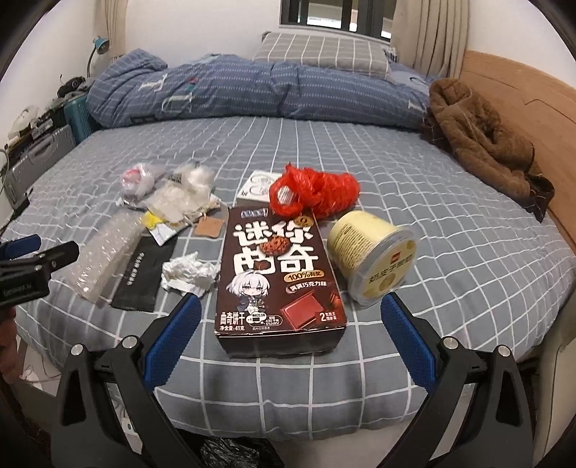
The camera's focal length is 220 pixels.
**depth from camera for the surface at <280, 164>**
42 centimetres.

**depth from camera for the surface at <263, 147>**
51 centimetres.

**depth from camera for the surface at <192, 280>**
19 centimetres.

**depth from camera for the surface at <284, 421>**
14 centimetres.

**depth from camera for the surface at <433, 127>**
67 centimetres.

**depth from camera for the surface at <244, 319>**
14 centimetres.

